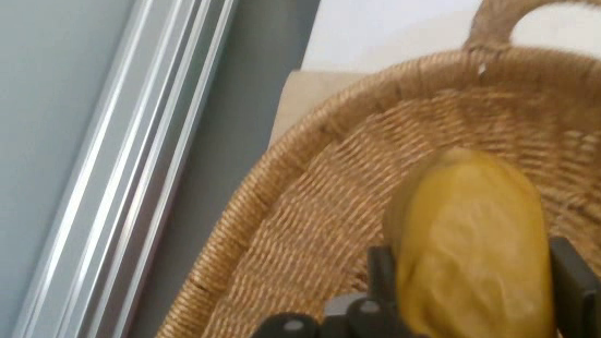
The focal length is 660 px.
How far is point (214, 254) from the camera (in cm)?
32.3
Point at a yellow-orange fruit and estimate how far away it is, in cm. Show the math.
Position in the image: (477, 266)
Edges: (395, 274), (549, 258)
Span in the image = √((549 - 395)² + (274 - 258)²) = 155 px
Actual span ≈ 3.9 cm
Distance = focal length × actual span / span in the image = 660 × 3.9 / 155 = 16.6 cm
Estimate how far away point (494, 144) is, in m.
0.347
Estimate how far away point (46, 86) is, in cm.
51.8
